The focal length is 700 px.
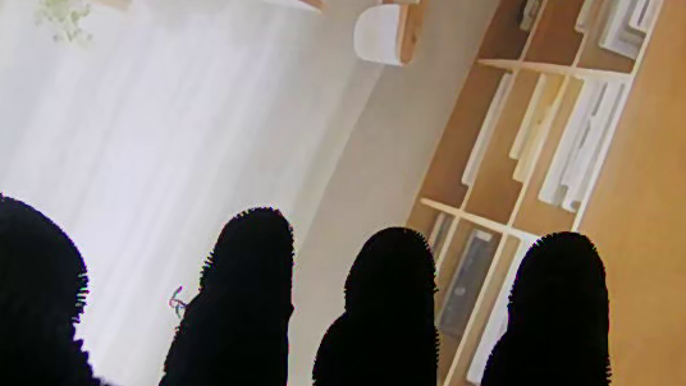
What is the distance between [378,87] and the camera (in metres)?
0.53

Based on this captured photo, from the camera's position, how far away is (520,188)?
494 mm

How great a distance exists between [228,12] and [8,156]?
0.23m

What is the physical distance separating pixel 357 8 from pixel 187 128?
0.542 ft

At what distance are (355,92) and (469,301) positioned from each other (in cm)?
17.6

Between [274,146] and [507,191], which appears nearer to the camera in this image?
[507,191]

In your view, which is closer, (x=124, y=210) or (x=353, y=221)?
(x=353, y=221)

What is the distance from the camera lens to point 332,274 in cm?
51.8

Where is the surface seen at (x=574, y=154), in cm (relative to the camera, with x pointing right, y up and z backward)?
(16.4, 2.8, -48.9)

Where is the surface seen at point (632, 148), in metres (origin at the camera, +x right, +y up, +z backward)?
(0.203, 0.031, -0.482)

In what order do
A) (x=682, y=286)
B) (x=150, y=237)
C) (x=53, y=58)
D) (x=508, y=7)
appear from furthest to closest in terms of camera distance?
1. (x=53, y=58)
2. (x=150, y=237)
3. (x=508, y=7)
4. (x=682, y=286)

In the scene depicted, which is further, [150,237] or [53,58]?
[53,58]

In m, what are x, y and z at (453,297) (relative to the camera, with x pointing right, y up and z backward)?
(0.079, -0.073, -0.498)

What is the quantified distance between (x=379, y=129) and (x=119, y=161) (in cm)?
21.4

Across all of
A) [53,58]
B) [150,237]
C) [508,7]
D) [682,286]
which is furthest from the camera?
[53,58]

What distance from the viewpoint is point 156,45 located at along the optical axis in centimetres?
57.4

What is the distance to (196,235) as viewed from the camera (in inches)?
21.52

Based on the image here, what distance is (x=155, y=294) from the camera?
0.55m

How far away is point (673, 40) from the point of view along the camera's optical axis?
482mm

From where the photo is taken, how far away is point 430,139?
0.51 metres

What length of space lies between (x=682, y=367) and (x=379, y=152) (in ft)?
0.83

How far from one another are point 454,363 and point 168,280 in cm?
22.6

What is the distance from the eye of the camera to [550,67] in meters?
0.50
